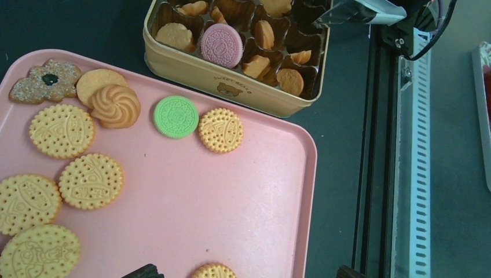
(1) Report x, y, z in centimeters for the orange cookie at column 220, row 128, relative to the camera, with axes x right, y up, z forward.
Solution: [-2.8, 1.3, 26.2]
